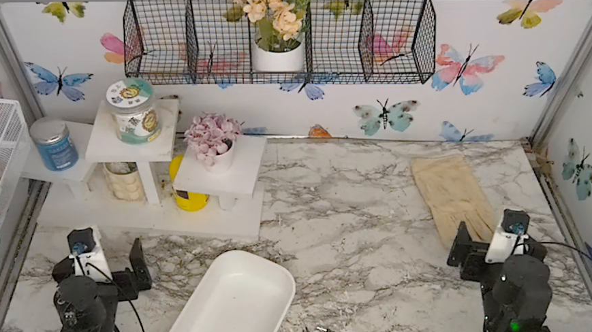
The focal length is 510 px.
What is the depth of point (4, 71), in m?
1.065
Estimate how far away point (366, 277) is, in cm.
100.9
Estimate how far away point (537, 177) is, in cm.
116.5
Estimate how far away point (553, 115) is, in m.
1.187
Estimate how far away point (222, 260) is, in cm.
95.9
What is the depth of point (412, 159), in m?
1.193
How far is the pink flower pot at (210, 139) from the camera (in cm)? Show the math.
Endpoints: (203, 163), (218, 115)
True span: about 8.8 cm
Span in pixels = sqrt((218 - 203)^2 + (163 - 115)^2) = 50 px
Distance = focal length * true span / span in pixels = 510 * 8.8 / 50 = 89.8 cm
